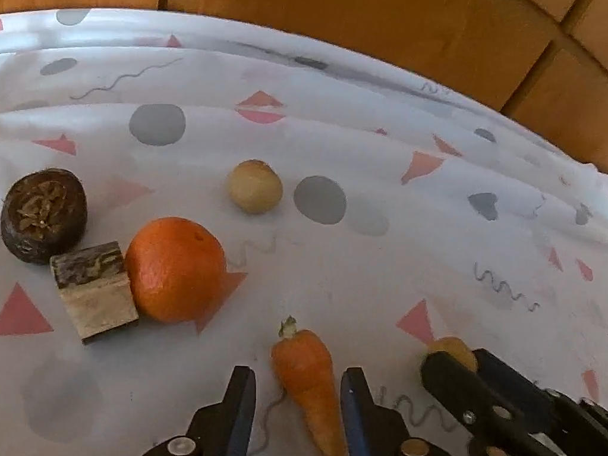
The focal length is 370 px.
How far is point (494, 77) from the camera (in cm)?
31.4
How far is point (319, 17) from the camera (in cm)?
26.5
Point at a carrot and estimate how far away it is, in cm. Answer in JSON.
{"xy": [302, 361], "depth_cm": 13.0}
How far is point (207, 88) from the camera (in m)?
0.219
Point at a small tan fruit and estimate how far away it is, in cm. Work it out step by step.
Location: (256, 189)
Edges: (235, 167), (274, 207)
Size in pixels = √((274 - 235)² + (207 - 167)²) = 56 px
Physical size ≈ 2.8 cm
Distance = focal length · physical size / size in pixels = 370 · 2.8 / 56 = 18.5 cm
